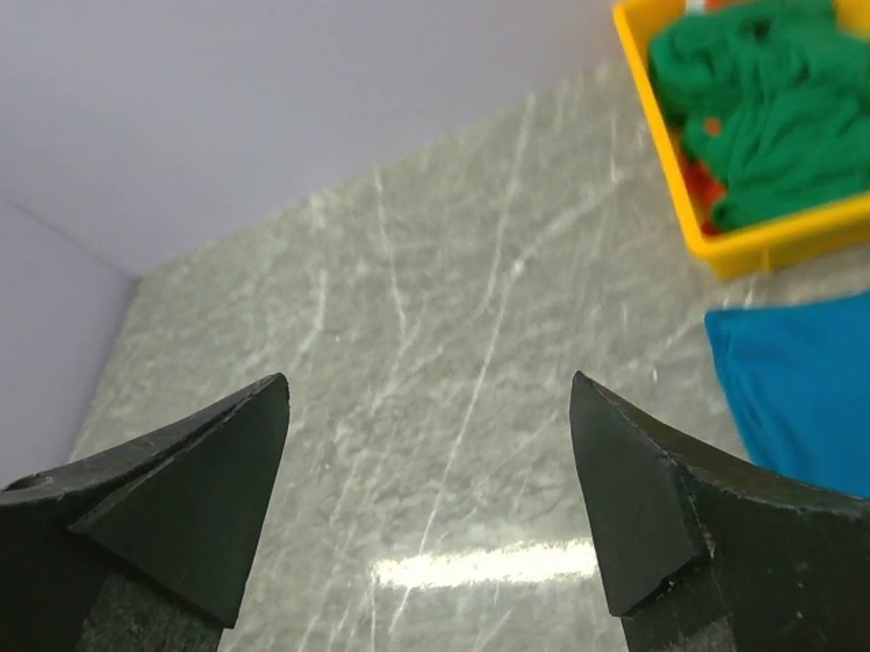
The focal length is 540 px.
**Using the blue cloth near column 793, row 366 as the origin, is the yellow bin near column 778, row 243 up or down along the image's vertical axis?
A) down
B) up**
B

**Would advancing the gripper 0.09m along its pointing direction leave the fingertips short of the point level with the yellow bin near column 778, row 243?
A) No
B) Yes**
B

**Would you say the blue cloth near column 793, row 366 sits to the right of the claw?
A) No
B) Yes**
B

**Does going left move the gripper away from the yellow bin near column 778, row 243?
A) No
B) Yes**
B

